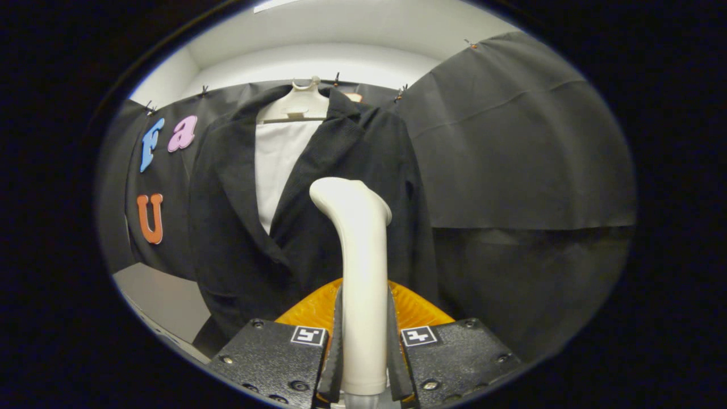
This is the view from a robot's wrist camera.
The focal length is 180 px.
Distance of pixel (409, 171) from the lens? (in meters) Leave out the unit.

0.277

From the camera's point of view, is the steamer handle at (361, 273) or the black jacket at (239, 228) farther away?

black jacket

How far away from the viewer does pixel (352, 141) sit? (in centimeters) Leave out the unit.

24.6

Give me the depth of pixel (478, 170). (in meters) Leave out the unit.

0.427

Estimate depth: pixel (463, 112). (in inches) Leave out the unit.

17.6

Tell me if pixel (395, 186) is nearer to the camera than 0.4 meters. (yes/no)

yes

